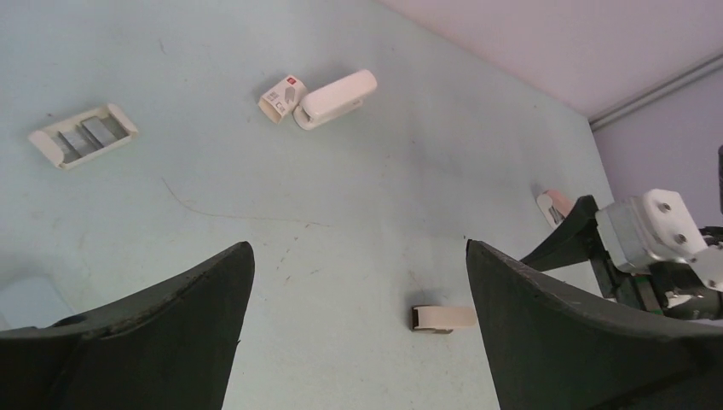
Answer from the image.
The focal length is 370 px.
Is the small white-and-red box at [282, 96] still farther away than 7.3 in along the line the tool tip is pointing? Yes.
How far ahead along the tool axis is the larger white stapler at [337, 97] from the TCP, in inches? 10.6 in.
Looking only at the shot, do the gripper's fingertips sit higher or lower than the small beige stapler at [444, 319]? Higher.
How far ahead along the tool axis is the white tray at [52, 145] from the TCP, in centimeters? 12.3 cm.
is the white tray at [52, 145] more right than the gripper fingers No.
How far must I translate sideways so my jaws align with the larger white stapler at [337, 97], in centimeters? Left by 2.7 cm.
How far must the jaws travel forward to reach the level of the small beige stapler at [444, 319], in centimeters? 8.3 cm.
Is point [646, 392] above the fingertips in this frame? No.
